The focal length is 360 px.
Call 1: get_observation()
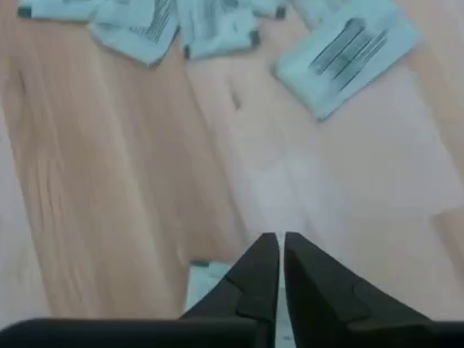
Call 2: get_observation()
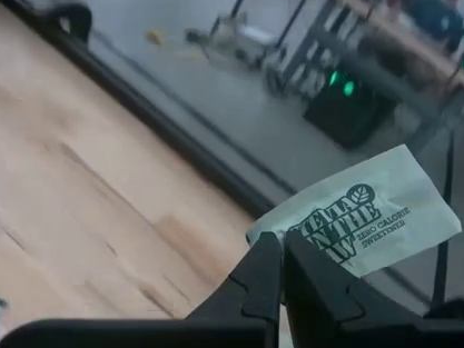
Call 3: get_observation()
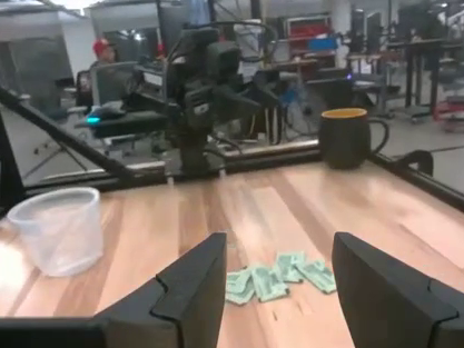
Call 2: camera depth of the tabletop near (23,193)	29.8 centimeters
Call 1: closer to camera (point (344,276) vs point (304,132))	point (344,276)
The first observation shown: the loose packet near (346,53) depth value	16.4 centimeters
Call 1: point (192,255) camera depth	14.4 centimeters
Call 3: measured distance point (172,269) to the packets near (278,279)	34.4 centimeters
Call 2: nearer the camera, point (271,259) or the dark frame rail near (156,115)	point (271,259)
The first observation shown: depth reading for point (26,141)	15.4 centimeters
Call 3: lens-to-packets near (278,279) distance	40.2 centimeters
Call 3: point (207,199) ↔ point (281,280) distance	28.5 centimeters
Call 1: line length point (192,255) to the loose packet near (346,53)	11.3 centimeters
